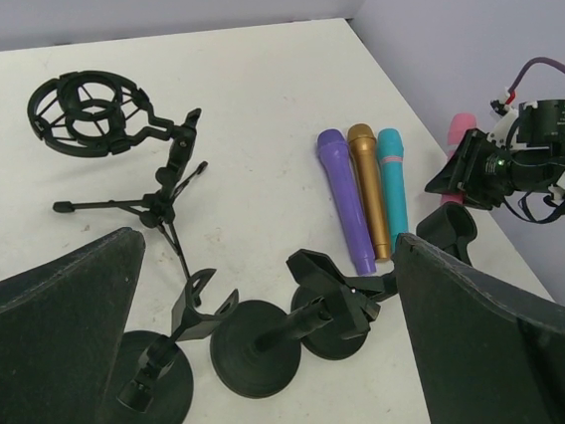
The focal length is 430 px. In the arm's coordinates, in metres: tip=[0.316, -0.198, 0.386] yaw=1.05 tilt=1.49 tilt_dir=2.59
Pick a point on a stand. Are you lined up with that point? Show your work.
Stand: at (150, 391)
Going straight down, the gripper lands at: (162, 355)
Offset right in the picture: about 0.003 m
Offset up in the picture: about -0.017 m
Picture right, in the arm's axes = (cos(yaw), sin(yaw)) = (cos(1.05), sin(1.05)) = (0.498, 0.867)
Picture up, in the arm's axes = (-sin(yaw), cos(yaw)) = (-0.867, 0.498)
Move = offset right * picture right + offset up * picture up = 0.003 * (0.498, 0.867) + (-0.017) * (-0.867, 0.498) = (0.016, -0.006) m
New position = tip + move = (0.316, -0.198) + (0.016, -0.006) = (0.332, -0.204) m
Length of the move = sqrt(0.016^2 + (-0.006)^2) = 0.017 m
Lined up (within 0.02 m)? 0.017 < 0.02, so yes
